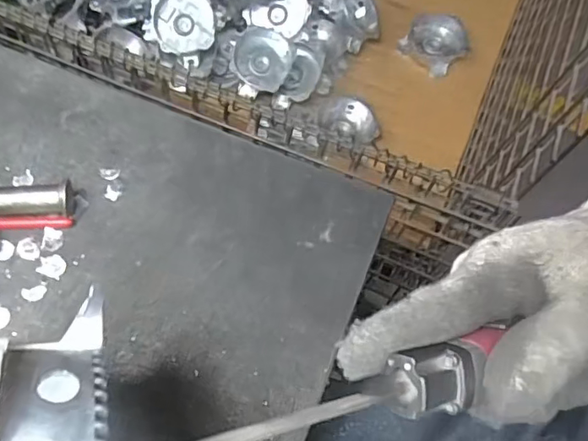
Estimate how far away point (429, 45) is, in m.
1.209
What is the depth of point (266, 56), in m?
1.110
